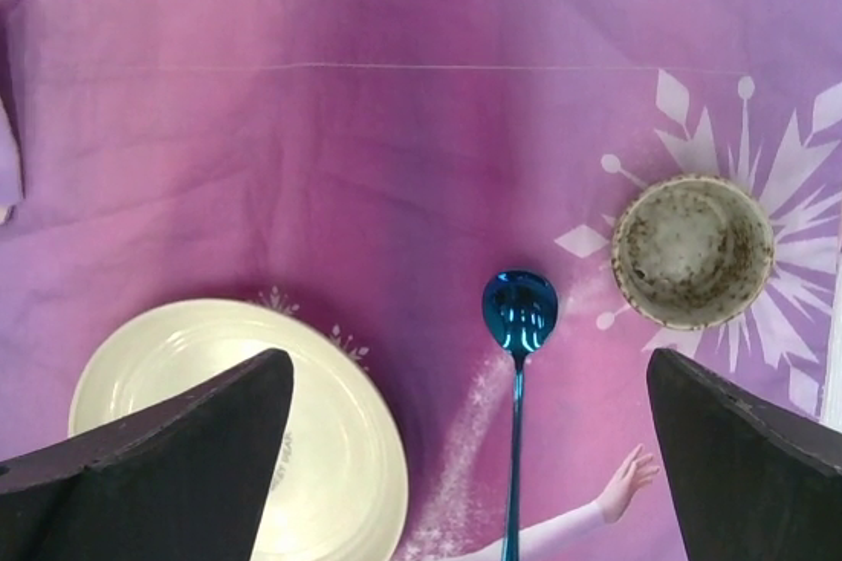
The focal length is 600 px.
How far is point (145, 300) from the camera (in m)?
0.34
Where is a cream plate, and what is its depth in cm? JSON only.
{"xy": [332, 525], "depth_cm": 35.2}
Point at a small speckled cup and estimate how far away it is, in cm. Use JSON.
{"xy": [694, 240], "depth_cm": 30.2}
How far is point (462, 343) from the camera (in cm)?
32.8
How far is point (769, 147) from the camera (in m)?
0.29
